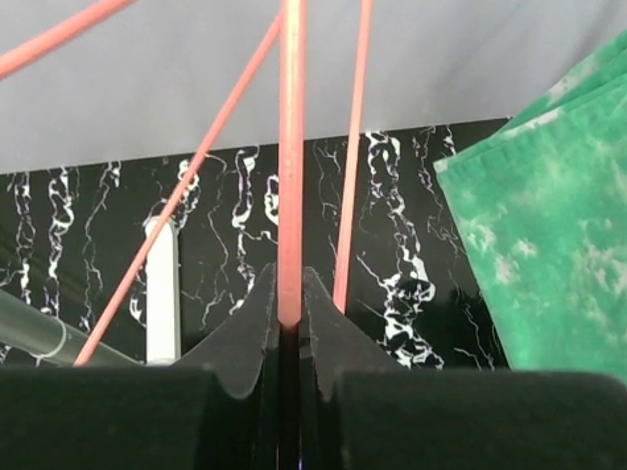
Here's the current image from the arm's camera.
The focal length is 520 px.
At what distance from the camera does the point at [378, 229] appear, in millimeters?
roughly 579 millimeters
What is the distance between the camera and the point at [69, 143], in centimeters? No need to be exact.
roughly 59 centimeters
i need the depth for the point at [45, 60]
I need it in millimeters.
roughly 465 millimeters
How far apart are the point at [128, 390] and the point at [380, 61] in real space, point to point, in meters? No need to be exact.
roughly 0.52 meters
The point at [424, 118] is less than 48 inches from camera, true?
yes
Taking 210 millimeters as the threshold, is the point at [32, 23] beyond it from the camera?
yes
